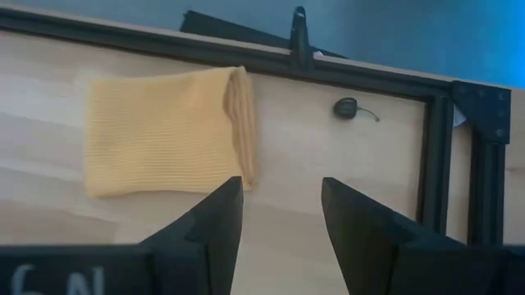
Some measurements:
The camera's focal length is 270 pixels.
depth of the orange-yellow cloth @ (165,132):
27 centimeters
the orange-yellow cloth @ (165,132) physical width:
12 centimeters
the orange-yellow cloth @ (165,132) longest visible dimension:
18 centimeters
